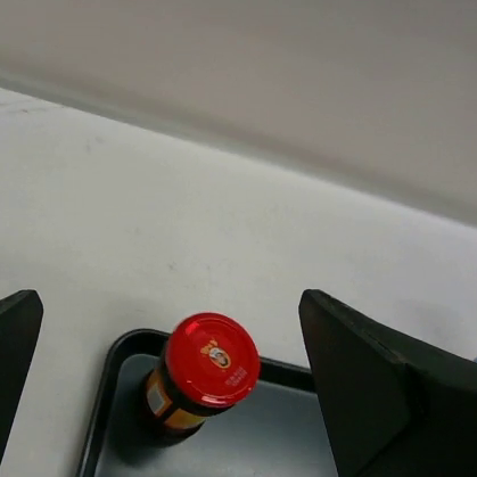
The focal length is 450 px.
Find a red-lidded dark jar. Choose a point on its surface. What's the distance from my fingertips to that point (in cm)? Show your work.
Where the fingertips would meet: pixel (168, 300), depth: about 14.9 cm
Red-lidded dark jar: pixel (205, 372), depth: about 29.6 cm
Forward = object depth - fingertip depth = 29.6 - 14.9 = 14.7 cm
Right of the fingertips: about 2.0 cm
Down from the fingertips: about 6.5 cm
Distance = sqrt(forward^2 + right^2 + down^2) = sqrt(14.7^2 + 2.0^2 + 6.5^2) = 16.2 cm
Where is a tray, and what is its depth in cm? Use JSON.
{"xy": [257, 460], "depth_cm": 40.8}
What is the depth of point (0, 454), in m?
0.12
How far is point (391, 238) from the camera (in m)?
0.63
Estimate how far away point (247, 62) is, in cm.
54.5
